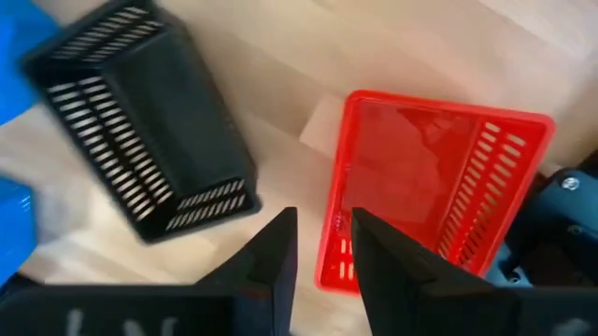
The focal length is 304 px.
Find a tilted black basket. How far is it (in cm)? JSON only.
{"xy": [140, 121], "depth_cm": 24.7}
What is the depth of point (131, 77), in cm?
23.3
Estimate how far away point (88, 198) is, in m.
0.295
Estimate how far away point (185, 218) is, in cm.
23.4
